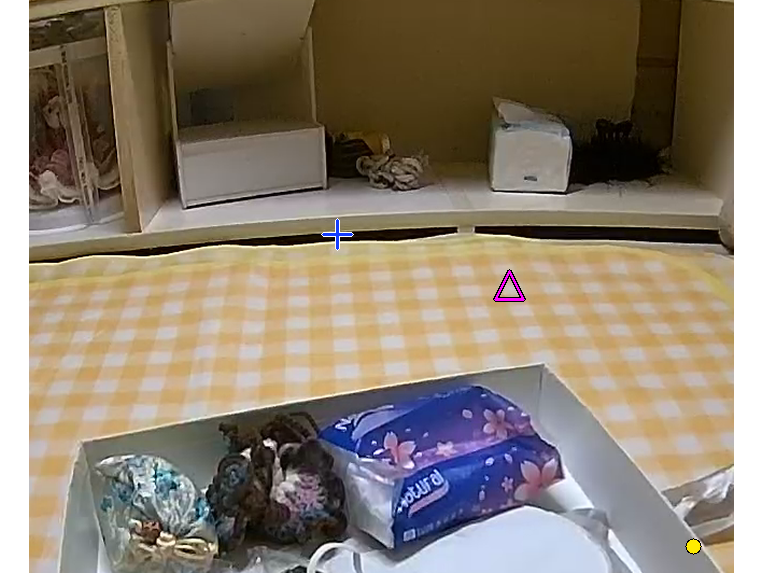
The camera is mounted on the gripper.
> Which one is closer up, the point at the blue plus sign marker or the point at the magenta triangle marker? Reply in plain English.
Between the point at the blue plus sign marker and the point at the magenta triangle marker, the one closer to the camera is the point at the magenta triangle marker.
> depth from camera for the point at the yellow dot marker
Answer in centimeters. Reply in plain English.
Judging by eye, the point at the yellow dot marker is 36.8 centimetres from the camera.
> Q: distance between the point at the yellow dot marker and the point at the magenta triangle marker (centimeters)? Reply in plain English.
The distance separating the point at the yellow dot marker and the point at the magenta triangle marker is roughly 40.4 centimetres.
